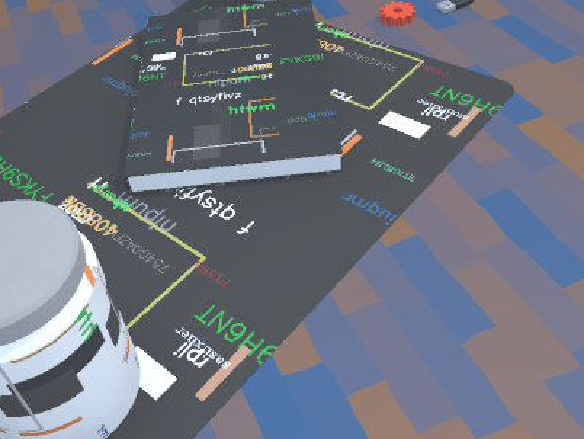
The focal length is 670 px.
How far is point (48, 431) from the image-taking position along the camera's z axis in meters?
0.324

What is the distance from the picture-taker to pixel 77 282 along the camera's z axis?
29.6 cm

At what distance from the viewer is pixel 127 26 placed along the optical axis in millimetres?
664

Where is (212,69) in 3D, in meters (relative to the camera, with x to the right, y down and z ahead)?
(-0.068, -0.129, 0.563)

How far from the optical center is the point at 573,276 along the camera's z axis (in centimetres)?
41.3

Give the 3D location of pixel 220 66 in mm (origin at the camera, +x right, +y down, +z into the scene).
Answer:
(-62, -132, 565)

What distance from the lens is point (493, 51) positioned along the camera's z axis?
1.905ft

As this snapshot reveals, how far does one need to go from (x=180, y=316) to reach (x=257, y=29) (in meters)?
0.304

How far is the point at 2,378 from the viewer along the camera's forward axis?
0.287m

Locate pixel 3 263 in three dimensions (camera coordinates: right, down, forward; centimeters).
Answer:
(-13.0, 2.0, 29.2)

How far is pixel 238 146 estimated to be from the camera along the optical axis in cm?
49.0

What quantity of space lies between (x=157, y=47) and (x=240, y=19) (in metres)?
0.083

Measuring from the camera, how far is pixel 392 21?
24.35 inches

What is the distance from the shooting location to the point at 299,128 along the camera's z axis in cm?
49.8
